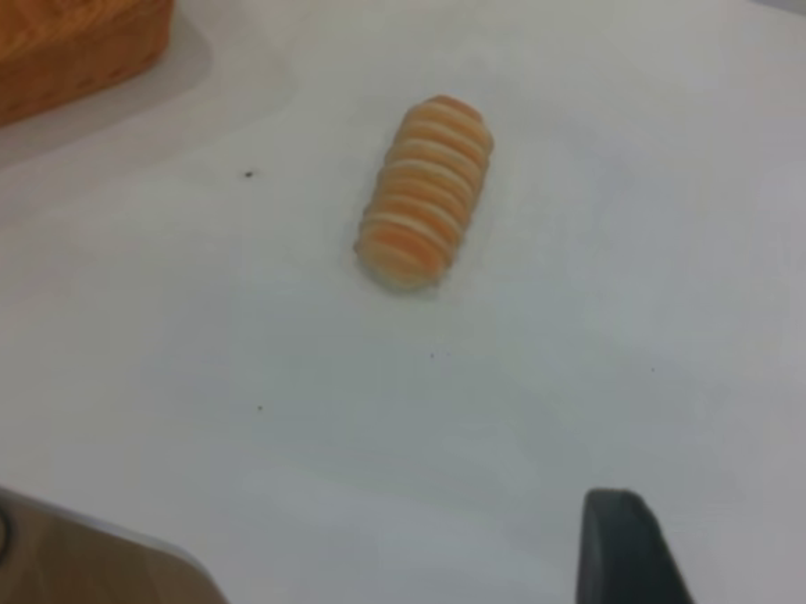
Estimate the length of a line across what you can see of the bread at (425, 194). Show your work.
Real size ≈ 6.3 cm
Edges: (377, 176), (473, 212)
Size in the image = √((473 - 377)² + (212 - 176)²) = 103 px
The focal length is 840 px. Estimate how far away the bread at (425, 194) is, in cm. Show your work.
Distance from the camera = focal length × real size / size in the image = 840 × 6.3 / 103 = 51.4 cm
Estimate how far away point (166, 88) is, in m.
0.588
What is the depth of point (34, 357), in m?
0.471
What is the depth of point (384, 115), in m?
0.592
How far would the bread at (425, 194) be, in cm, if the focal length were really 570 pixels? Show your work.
Distance from the camera = focal length × real size / size in the image = 570 × 6.3 / 103 = 34.9 cm
